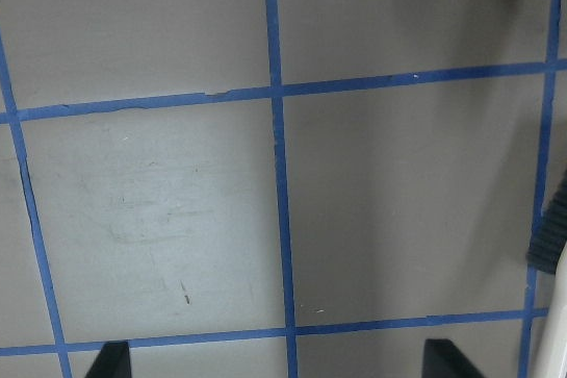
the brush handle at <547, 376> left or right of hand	Right.
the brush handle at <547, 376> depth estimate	47.9 cm.
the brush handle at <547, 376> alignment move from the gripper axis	28.4 cm right, then 17.1 cm down.
